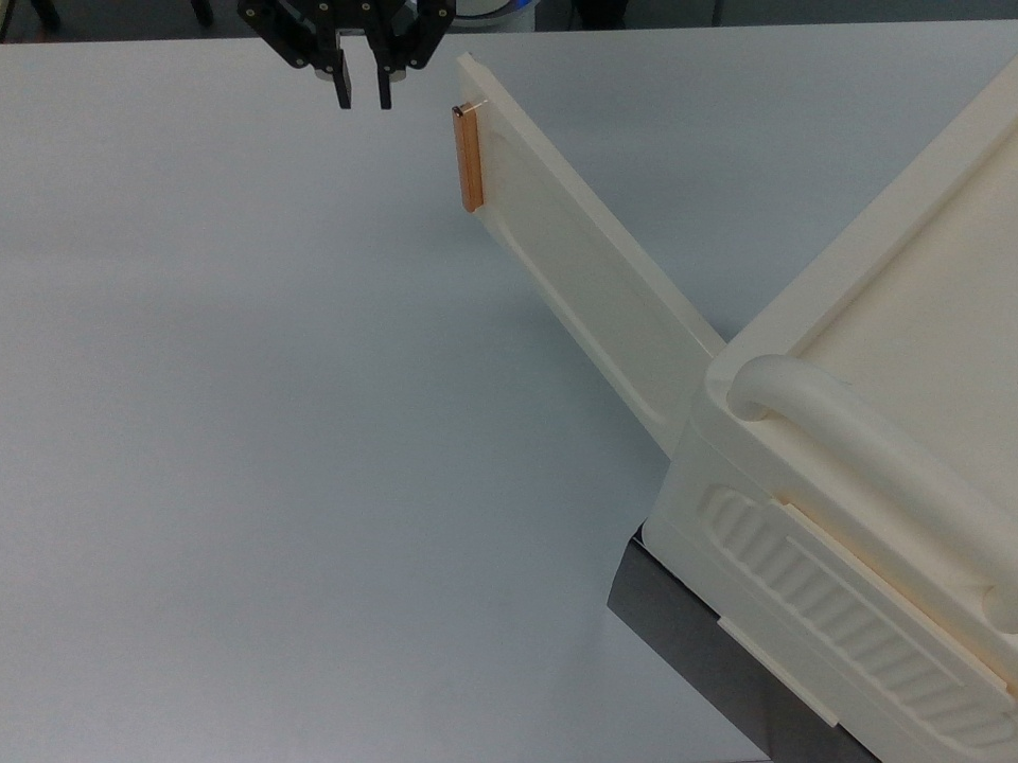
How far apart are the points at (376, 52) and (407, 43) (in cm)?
2.2
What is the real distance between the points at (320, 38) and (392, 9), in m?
0.051
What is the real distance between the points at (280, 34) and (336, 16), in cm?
4.0
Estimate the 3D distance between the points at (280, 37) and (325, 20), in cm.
3.8
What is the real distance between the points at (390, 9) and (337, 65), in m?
0.063
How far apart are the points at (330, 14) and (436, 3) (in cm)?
6.5
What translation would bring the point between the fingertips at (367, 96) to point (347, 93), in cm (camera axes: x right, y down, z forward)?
-1.2, 0.2, -1.3
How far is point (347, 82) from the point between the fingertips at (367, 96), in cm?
1.8
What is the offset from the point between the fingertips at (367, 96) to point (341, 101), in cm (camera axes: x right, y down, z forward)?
-1.5, 0.7, -1.3
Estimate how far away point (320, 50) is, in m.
0.607
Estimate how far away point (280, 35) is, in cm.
60.0
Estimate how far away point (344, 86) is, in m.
0.651
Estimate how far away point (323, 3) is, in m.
0.568
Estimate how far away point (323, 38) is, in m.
0.597
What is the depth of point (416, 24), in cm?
62.2
